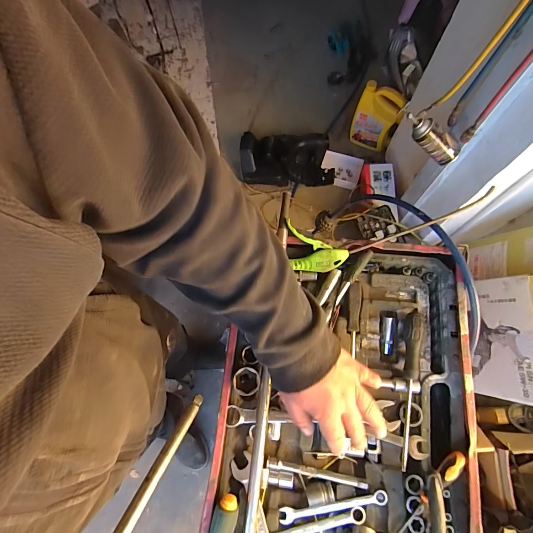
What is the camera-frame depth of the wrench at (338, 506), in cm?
47.4
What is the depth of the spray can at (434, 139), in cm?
85.2
